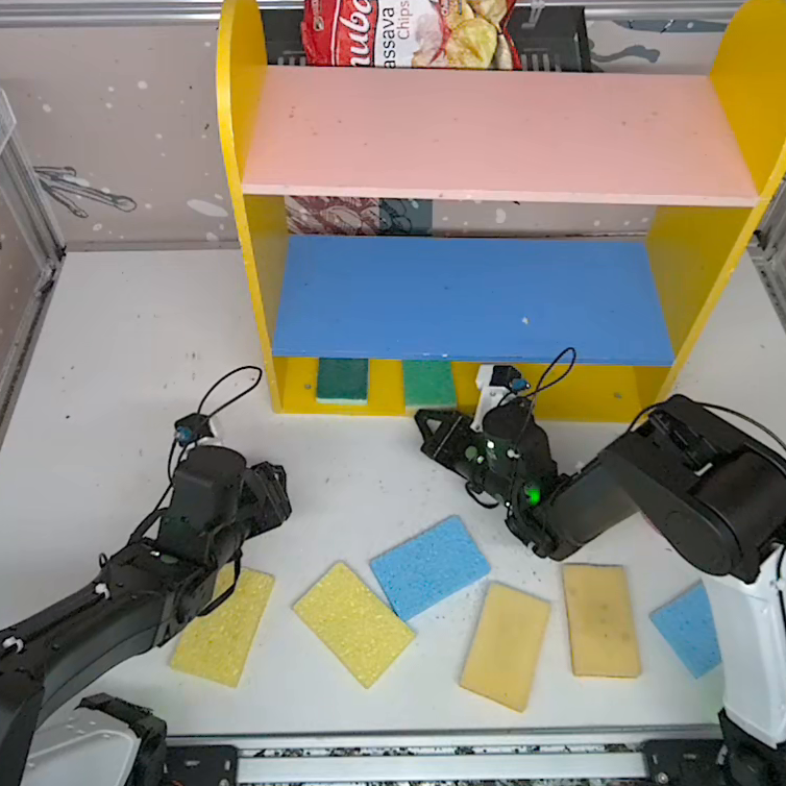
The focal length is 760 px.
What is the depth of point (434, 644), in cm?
84.1
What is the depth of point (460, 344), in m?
0.915
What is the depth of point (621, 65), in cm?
104.5
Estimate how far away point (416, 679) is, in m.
0.815
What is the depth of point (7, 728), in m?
0.425
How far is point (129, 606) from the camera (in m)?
0.583
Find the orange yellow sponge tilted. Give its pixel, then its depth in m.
(501, 664), 0.816 m
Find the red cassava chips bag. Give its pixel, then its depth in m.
(357, 17), 0.875 m
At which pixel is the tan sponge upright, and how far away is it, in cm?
(599, 629), 83.7 cm
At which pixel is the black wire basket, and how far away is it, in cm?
(543, 38), 92.8 cm
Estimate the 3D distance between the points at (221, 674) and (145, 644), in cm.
23.8
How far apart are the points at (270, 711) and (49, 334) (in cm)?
63.4
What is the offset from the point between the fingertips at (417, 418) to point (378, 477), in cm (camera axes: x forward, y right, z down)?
-3.4, -5.1, 7.1
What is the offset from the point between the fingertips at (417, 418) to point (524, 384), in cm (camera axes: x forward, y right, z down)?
-7.7, 12.7, -5.3
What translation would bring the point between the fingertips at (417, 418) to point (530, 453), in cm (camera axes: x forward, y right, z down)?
-21.2, 10.5, 0.6
